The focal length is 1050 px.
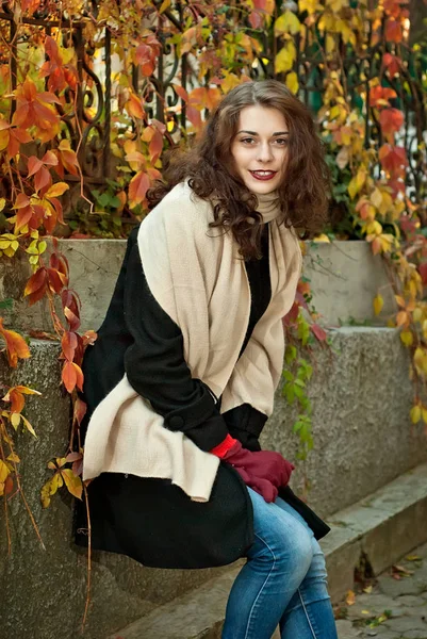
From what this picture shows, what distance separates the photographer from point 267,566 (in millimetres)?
2883

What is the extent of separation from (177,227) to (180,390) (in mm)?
445

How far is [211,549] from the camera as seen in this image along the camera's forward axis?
2887mm

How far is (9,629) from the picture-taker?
3021 mm

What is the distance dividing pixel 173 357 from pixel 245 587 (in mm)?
681

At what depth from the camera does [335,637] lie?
9.96 ft

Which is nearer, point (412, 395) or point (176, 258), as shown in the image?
point (176, 258)

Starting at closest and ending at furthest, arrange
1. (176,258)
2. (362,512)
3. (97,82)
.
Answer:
(176,258) < (97,82) < (362,512)

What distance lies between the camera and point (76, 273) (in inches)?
134

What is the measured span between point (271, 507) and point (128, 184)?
56.9 inches

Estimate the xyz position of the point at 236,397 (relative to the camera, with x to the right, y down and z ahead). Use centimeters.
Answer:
(7, 24, 320)

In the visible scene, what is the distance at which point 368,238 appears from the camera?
5.11 m

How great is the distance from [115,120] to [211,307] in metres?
1.15

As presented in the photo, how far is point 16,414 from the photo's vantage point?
281cm

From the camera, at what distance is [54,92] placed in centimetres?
340

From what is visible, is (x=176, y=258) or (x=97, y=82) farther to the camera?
(x=97, y=82)

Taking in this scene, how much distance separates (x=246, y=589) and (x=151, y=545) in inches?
11.5

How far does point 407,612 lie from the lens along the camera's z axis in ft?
13.7

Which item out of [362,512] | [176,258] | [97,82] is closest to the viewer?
[176,258]

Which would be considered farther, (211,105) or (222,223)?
(211,105)

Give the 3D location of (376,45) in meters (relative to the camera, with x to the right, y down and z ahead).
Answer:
(0.83, -1.40, 5.35)

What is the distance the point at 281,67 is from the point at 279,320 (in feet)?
5.82

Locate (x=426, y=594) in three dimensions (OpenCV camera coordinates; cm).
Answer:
(89, 115, 438)
